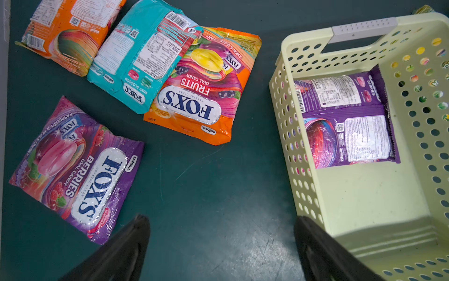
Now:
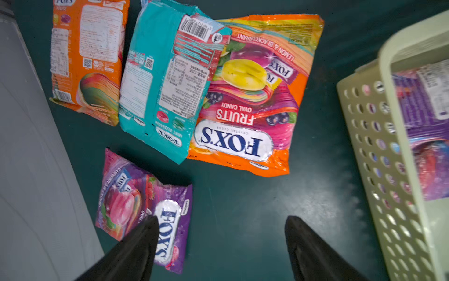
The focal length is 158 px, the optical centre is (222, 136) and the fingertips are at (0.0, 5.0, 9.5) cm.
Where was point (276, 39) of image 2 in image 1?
[232, 43]
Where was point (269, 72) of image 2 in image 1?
[224, 62]
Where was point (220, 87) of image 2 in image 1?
[187, 63]
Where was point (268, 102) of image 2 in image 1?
[222, 81]
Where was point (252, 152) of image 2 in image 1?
[204, 116]
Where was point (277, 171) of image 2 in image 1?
[222, 136]
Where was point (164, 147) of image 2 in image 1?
[127, 102]
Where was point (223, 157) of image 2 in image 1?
[179, 120]
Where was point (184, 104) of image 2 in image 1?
[155, 67]
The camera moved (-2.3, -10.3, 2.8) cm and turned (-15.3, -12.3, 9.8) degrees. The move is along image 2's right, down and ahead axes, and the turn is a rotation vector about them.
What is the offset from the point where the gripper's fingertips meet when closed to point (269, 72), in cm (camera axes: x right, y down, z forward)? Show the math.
Match in image 1: (224, 62)
Lens distortion: small
Corrected for the turn = (224, 62) rotated by (15.3, 12.3, -9.8) degrees = (243, -3)
Shift in y = -3 - 72 = -75 px
Pixels from centre = -3 - 136 = -139 px
Depth = (focal length × move down - pixels from centre × move ahead) / shift = (158 × (-10.3) - (-139) × 2.8) / (-75) = (-1627.4 - (-389.2)) / (-75) = -1238.2 / (-75) = 16.5 cm
Right of the camera ≈ 4.9 cm
Down from the camera ≈ -6.2 cm
From the fingertips = (right, down, depth) - fingertips = (4.9, -6.2, 16.5) - (0.0, 5.0, 9.5) = (4.9, -11.2, 7.0) cm
Between the fingers? no
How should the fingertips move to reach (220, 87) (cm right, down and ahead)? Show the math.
Match in image 1: (187, 63)
Lens distortion: small
Corrected for the turn = (187, 63) rotated by (15.3, 12.3, -9.8) degrees = (201, 13)
Shift in y = 13 - 87 = -74 px
Pixels from centre = 13 - 136 = -123 px
Depth = (focal length × move down - pixels from centre × move ahead) / shift = (158 × (-10.3) - (-123) × 2.8) / (-74) = (-1627.4 - (-344.4)) / (-74) = -1283 / (-74) = 17.3 cm
Right of the camera ≈ -0.2 cm
Down from the camera ≈ -5.0 cm
From the fingertips = (right, down, depth) - fingertips = (-0.2, -5.0, 17.3) - (0.0, 5.0, 9.5) = (-0.2, -10.0, 7.8) cm
Between the fingers? no
